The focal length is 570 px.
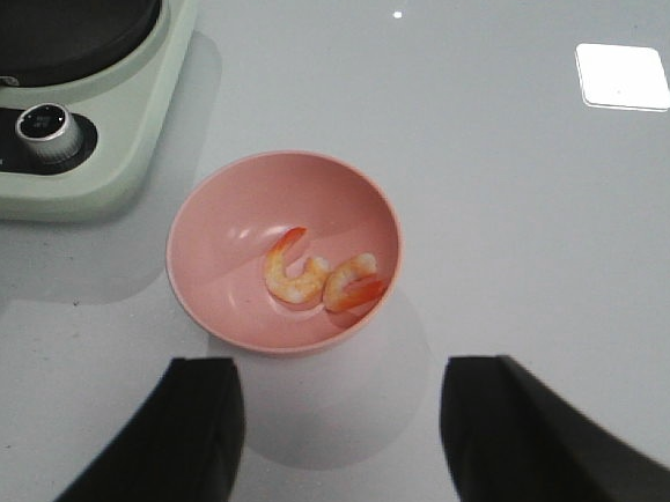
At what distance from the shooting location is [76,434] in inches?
12.97

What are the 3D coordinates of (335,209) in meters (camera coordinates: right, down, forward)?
(0.000, -0.027, 0.375)

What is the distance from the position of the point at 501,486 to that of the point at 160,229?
1.165 ft

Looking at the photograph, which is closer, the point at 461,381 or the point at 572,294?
the point at 461,381

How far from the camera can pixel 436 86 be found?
479 mm

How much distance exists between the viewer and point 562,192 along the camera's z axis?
0.424 m

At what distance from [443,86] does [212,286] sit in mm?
264

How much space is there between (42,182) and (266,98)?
0.628ft

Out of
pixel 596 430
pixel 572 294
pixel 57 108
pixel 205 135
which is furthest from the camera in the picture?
pixel 205 135

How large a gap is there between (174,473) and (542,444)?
2.12 inches

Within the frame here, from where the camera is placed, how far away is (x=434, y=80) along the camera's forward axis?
0.483 meters

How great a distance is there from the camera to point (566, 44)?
1.664 ft

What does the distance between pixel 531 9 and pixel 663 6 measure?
124 millimetres

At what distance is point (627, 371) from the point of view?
35.4 centimetres

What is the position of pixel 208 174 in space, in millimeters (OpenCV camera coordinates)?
(-95, -58, 428)

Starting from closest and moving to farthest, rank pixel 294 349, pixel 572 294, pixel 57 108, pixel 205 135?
pixel 294 349, pixel 57 108, pixel 572 294, pixel 205 135

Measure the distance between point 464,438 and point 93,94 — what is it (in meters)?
0.368

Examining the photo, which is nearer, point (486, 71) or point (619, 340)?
point (619, 340)

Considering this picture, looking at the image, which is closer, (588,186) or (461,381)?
(461,381)

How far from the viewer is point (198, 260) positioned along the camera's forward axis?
0.344 m

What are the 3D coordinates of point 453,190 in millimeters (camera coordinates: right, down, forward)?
(87, -45, 423)

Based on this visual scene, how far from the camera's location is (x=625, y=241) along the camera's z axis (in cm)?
40.3

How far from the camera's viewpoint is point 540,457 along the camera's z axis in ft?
0.281
